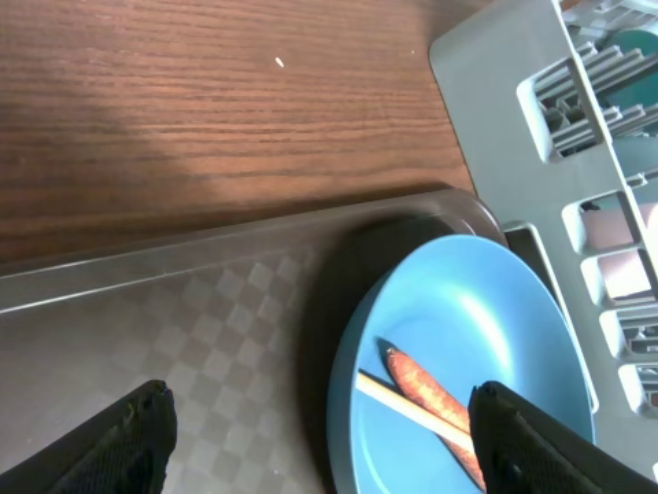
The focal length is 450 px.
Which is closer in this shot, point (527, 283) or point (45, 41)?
point (45, 41)

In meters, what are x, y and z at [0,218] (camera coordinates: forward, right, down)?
(0.176, -0.133, -0.011)

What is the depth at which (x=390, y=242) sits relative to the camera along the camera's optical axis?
293 millimetres

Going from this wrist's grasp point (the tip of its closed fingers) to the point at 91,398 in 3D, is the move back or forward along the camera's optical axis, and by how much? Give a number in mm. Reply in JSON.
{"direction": "forward", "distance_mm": 82}

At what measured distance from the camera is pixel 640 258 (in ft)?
0.98

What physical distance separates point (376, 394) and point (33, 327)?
0.541 feet

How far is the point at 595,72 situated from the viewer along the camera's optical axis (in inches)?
16.28

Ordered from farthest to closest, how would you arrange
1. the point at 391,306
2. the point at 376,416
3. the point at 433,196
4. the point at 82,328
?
the point at 433,196, the point at 391,306, the point at 376,416, the point at 82,328

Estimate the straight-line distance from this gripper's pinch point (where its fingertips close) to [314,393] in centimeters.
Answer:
14.7

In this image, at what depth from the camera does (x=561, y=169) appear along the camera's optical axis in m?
0.31

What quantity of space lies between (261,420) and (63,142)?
15.8cm

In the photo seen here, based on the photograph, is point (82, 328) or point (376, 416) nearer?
point (82, 328)

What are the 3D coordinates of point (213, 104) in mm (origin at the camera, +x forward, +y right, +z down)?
(246, -64, -79)

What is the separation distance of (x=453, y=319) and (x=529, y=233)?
0.10 metres

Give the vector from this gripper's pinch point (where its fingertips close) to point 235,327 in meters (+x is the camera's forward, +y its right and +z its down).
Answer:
(0.124, -0.044, 0.006)

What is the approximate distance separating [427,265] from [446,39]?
0.675 ft

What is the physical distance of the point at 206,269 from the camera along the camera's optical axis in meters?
0.22

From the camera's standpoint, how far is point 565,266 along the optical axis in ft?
1.07

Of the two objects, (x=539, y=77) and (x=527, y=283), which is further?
(x=539, y=77)

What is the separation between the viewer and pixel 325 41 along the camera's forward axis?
309mm

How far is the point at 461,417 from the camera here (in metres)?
0.25

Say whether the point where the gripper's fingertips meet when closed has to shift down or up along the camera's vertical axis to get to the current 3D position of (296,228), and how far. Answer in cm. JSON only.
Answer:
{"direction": "up", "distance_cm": 4.4}

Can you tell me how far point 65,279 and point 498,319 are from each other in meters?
0.26

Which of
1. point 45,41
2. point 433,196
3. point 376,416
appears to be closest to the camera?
point 45,41

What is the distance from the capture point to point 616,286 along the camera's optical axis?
1.032 ft

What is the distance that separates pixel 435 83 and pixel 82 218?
292 millimetres

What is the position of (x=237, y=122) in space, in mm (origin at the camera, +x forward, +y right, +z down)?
(252, -52, -71)
